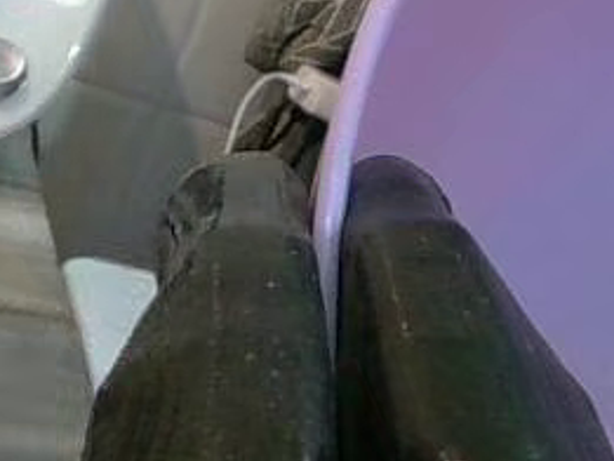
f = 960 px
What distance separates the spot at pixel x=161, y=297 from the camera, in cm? 7.1
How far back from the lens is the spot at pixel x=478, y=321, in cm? 6.9
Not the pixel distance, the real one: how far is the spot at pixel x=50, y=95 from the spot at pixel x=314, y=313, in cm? 54.1
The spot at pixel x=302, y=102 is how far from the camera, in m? 0.690
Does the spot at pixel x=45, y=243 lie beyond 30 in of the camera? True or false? false
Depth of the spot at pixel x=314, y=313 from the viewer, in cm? 6.9
